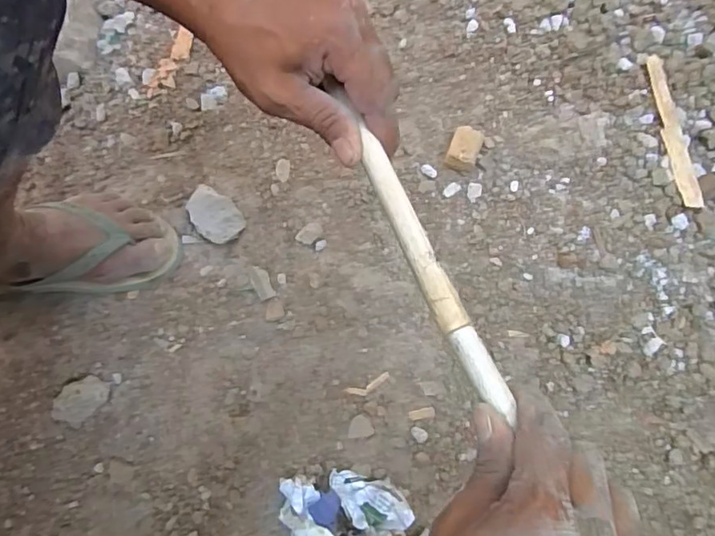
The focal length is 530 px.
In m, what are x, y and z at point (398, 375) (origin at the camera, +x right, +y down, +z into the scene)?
(0.046, 0.120, 0.585)

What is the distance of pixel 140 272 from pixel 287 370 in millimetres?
204

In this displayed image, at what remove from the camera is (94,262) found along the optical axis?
1.858 ft

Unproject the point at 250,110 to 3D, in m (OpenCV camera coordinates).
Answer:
(-0.142, -0.207, 0.695)

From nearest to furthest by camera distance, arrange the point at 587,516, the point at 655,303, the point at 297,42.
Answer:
1. the point at 587,516
2. the point at 297,42
3. the point at 655,303

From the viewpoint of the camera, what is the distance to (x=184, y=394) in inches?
22.06

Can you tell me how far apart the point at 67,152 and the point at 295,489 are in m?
0.500

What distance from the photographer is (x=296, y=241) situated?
627 millimetres

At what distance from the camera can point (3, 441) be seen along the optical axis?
0.549m

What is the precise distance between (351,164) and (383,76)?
0.056 metres

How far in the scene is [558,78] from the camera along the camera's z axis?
69.4 cm

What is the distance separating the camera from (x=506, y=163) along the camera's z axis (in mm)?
666

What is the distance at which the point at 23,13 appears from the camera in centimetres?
24.7

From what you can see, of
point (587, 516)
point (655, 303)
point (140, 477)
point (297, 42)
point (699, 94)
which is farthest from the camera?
point (699, 94)

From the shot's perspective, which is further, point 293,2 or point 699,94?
point 699,94

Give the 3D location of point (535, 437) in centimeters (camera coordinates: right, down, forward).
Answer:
(8.1, 7.7, 24.2)

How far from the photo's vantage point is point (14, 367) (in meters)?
0.575

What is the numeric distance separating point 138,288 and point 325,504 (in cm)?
31.7

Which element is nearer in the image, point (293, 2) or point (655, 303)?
point (293, 2)

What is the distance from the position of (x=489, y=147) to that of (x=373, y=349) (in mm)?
295

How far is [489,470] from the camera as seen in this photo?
0.251 m

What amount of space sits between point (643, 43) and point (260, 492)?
2.370ft

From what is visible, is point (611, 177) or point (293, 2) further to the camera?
point (611, 177)
